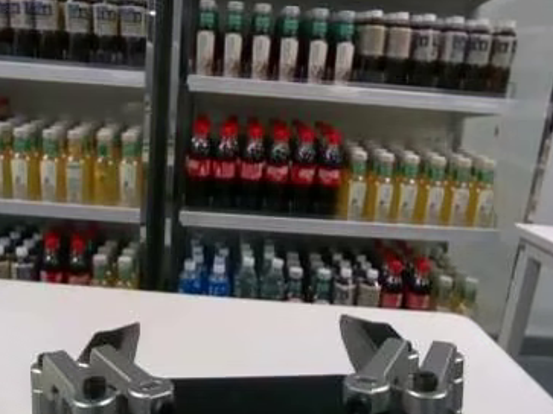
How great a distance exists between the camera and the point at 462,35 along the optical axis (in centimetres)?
138.4

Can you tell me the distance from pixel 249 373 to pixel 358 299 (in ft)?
3.235

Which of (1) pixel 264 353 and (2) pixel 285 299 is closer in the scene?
(1) pixel 264 353

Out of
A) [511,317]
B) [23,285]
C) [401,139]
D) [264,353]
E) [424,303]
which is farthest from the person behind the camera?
[401,139]

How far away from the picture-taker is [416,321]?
0.663m

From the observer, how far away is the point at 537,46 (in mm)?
1359

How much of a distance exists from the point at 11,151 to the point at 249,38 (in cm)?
71.6

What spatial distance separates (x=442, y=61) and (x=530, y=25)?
0.237 m

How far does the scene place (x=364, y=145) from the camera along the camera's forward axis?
1547mm

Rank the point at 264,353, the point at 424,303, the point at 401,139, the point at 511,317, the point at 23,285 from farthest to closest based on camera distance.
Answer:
the point at 401,139 → the point at 424,303 → the point at 511,317 → the point at 23,285 → the point at 264,353

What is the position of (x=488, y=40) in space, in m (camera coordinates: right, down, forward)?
(0.552, -0.437, 1.392)

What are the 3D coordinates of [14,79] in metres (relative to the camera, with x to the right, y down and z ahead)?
(-0.825, -0.400, 1.529)

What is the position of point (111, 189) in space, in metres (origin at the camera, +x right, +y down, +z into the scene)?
(-0.453, -0.048, 1.355)

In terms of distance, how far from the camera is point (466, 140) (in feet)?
5.605

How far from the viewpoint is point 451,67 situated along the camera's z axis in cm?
140.4

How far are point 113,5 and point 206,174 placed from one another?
497mm

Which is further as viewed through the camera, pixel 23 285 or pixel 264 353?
pixel 23 285

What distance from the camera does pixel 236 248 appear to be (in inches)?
61.20

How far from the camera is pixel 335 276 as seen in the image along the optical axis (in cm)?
147.2

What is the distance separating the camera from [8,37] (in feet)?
4.200

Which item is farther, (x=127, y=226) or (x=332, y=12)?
(x=127, y=226)

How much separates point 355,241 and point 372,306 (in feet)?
0.865

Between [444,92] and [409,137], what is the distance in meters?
0.334
